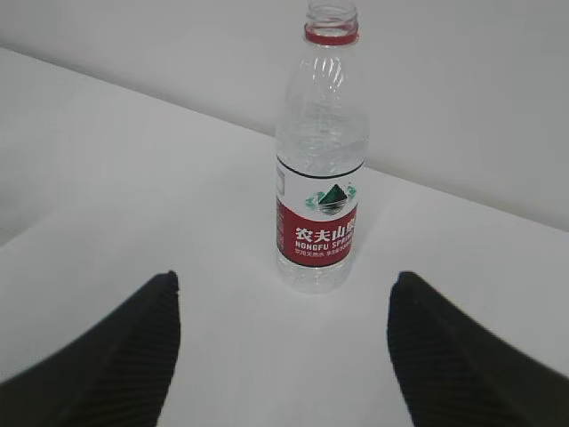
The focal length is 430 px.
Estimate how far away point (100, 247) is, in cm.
40.1
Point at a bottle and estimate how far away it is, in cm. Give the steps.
Position in the image: (323, 126)
Edge pixels: (276, 146), (366, 146)
Size in the image = 366 - 276 = 90 px
Physical size: about 6.1 cm
Distance = focal length * physical size / size in the image = 430 * 6.1 / 90 = 29.1 cm
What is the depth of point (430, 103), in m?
0.443
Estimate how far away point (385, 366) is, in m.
0.315
